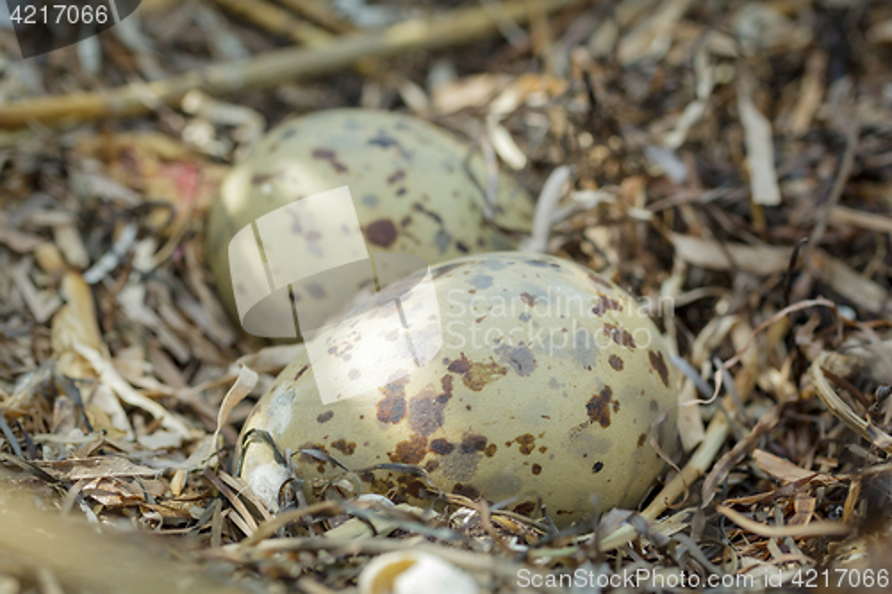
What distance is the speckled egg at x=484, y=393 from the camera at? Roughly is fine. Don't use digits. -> six inches
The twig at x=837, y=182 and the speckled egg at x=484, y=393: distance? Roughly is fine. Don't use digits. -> four inches
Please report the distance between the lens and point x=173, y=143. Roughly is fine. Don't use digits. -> ten inches
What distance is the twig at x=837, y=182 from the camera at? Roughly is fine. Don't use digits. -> nine inches
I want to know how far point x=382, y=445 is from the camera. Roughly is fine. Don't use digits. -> six inches
